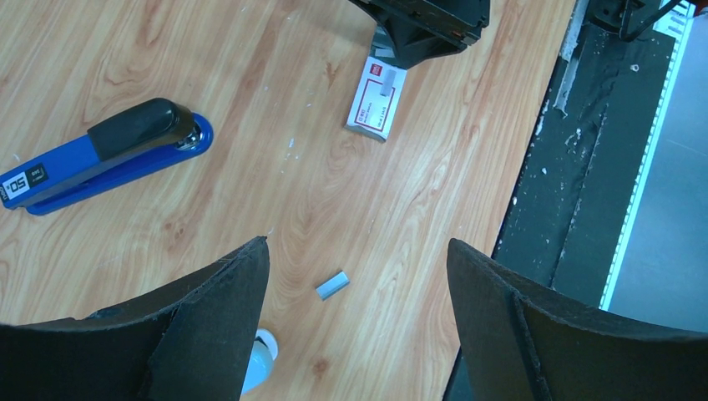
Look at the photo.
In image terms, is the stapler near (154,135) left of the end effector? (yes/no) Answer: yes
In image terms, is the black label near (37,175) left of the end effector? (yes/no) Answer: yes
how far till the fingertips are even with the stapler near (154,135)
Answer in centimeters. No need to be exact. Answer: About 11cm.
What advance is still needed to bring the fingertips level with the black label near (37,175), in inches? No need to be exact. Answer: Approximately 4in.
